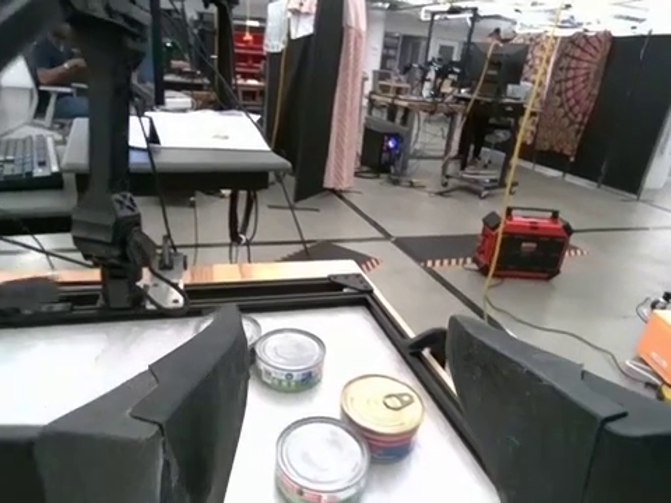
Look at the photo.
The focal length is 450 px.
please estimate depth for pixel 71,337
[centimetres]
Approx. 57.6 centimetres.

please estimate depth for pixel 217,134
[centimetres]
Approx. 109.6 centimetres.

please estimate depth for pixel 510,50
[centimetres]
Approx. 415.5 centimetres.

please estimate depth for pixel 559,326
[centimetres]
Approx. 247.9 centimetres.

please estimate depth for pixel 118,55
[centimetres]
Approx. 50.1 centimetres.

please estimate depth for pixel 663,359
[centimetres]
Approx. 211.3 centimetres.

